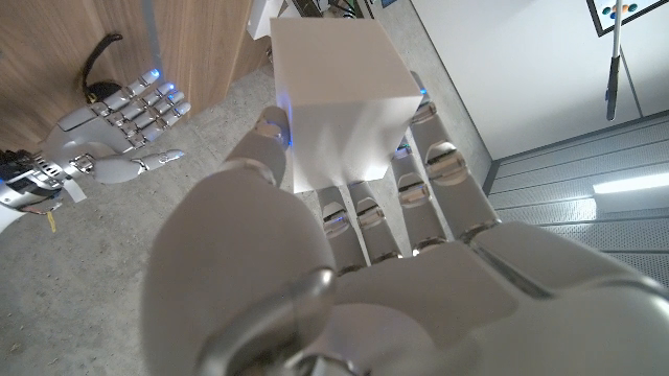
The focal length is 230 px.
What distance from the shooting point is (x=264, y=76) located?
1068mm

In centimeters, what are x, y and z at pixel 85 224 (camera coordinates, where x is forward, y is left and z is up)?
(67.5, 72.9, -6.6)

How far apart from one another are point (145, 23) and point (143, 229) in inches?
22.40

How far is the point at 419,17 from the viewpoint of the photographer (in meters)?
1.980

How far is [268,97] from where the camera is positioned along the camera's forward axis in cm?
106.1

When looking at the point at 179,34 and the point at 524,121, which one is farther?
the point at 524,121

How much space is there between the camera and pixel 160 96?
1.390ft

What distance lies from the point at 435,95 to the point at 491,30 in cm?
54.8

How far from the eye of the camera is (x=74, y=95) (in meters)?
0.447

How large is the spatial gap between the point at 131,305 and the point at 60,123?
22.62 inches

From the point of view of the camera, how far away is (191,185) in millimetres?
841

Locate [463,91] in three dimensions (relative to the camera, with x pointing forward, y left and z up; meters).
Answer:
(2.111, -1.165, 0.906)

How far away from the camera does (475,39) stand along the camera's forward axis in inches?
72.63

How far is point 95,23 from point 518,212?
2124 millimetres

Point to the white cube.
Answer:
(340,99)

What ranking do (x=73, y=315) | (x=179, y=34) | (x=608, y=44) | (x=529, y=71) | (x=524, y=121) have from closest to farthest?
1. (x=179, y=34)
2. (x=73, y=315)
3. (x=608, y=44)
4. (x=529, y=71)
5. (x=524, y=121)

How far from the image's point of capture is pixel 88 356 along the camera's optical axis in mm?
642

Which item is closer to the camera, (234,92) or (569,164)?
(234,92)
